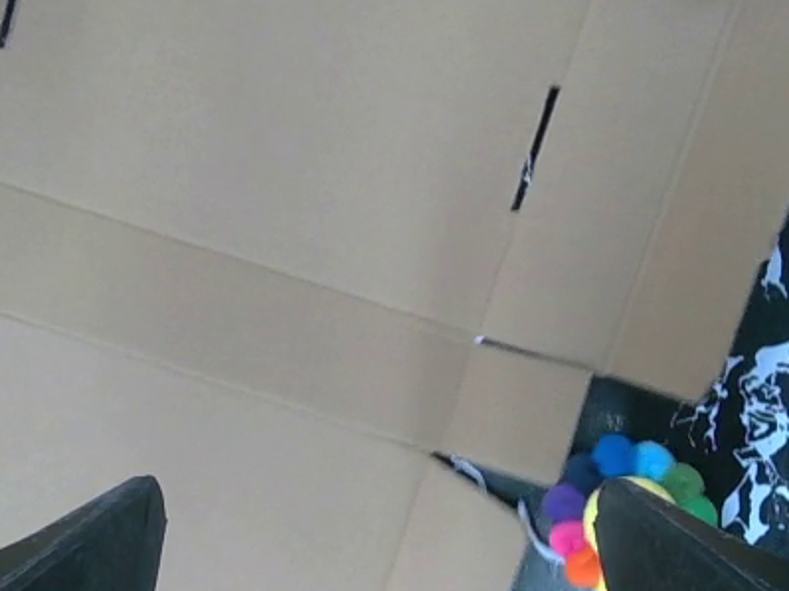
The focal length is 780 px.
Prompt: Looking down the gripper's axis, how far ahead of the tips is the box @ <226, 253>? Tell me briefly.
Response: I'd say 20.2 cm.

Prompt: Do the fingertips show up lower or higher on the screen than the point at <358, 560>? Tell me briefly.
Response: The fingertips are higher in the photo.

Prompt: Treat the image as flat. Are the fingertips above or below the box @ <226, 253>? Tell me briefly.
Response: In the image, the fingertips are below the box @ <226, 253>.

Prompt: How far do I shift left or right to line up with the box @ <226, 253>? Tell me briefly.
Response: About 7.2 cm left.

